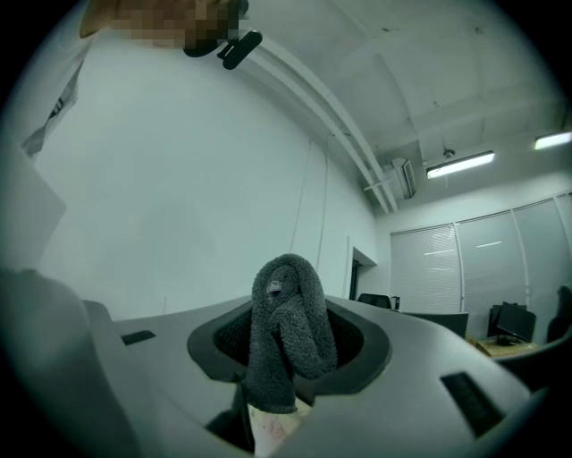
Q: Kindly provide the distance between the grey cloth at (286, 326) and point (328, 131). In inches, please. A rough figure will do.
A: approx. 92in
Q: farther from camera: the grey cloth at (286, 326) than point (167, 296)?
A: no
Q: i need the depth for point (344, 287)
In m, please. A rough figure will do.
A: approx. 1.35m
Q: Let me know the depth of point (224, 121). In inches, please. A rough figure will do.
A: approx. 31in
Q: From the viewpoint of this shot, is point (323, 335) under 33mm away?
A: no
